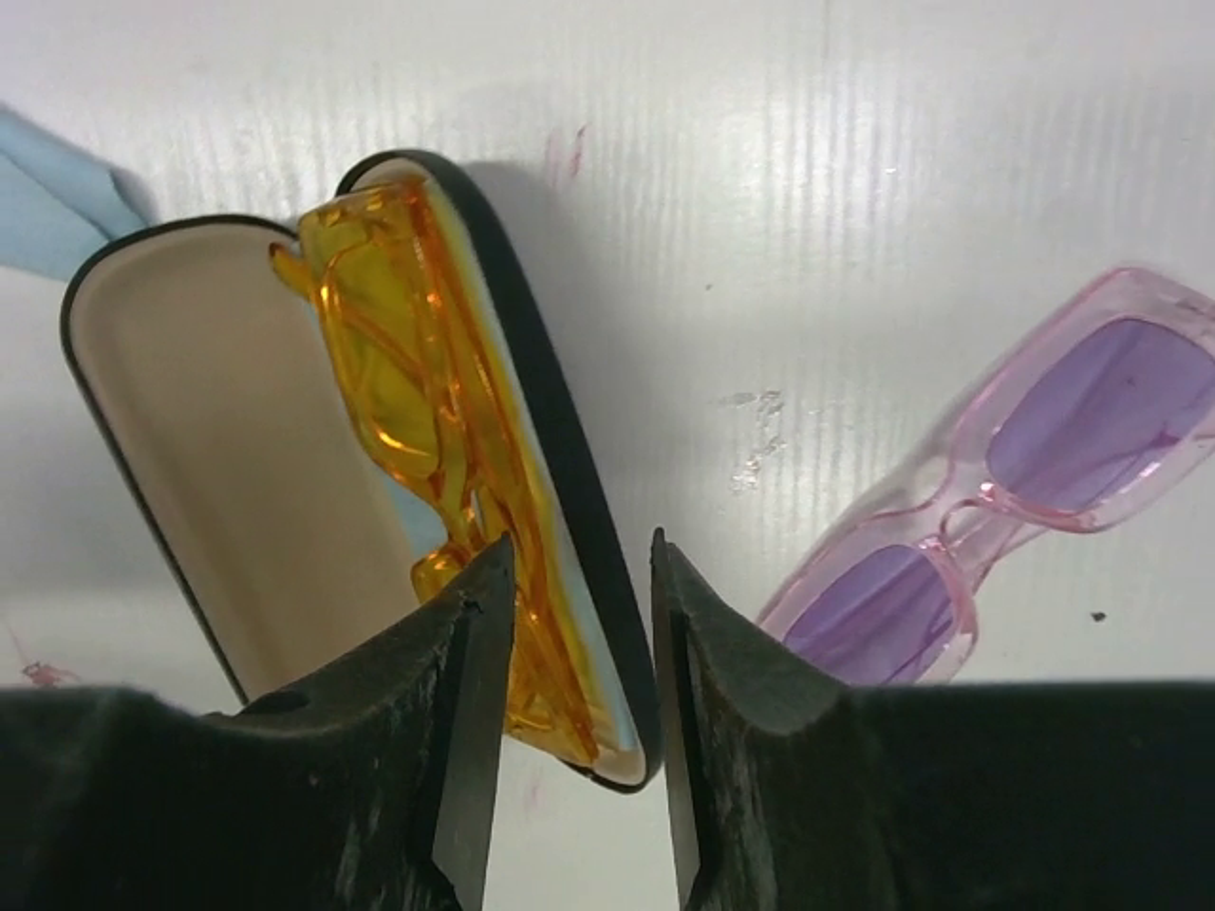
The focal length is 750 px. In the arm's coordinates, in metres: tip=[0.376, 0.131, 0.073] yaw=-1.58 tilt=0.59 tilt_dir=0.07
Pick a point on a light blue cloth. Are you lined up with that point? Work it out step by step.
Light blue cloth: at (65, 209)
Going straight down, the gripper lands at: (587, 532)
Error right in the picture ≈ -0.129 m
Error up in the picture ≈ 0.071 m
Picture right, in the arm's axes = (cos(yaw), sin(yaw)) = (cos(-1.58), sin(-1.58)) = (-0.009, -1.000)
Picture up, in the arm's axes = (-sin(yaw), cos(yaw)) = (1.000, -0.009)
Move = error right × picture right + error up × picture up = -0.129 × (-0.009, -1.000) + 0.071 × (1.000, -0.009) = (0.072, 0.128) m
Goal = tip + move = (0.376, 0.131) + (0.072, 0.128) = (0.448, 0.259) m
Length of the move = √(0.072² + 0.128²) = 0.147 m
Lined up (within 0.02 m)? 0.147 ≥ 0.02, so no
